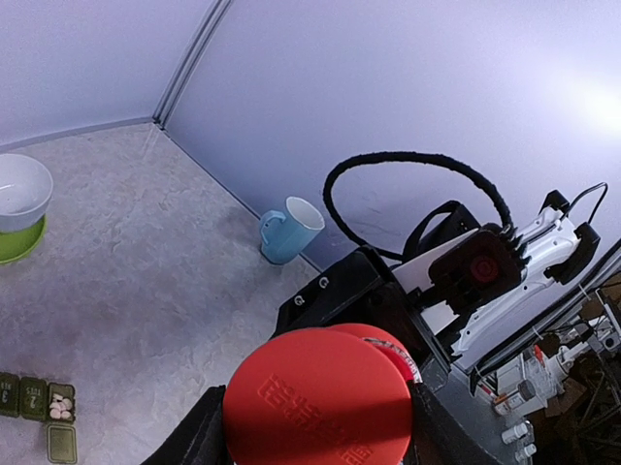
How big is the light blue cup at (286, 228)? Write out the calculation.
Physical span ≈ 12.6 cm
Edge pixels: (262, 253), (311, 204)
Apparent span = √((311 − 262)² + (253 − 204)²) = 69 px
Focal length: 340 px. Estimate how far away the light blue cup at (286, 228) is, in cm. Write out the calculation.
Distance from the camera = focal length × physical span ÷ apparent span = 340 × 12.6 ÷ 69 = 62.1 cm
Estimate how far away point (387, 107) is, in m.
0.62
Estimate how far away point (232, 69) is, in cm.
69.9
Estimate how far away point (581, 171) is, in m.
0.52
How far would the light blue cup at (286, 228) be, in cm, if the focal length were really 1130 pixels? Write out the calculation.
Distance from the camera = focal length × physical span ÷ apparent span = 1130 × 12.6 ÷ 69 = 206.3 cm
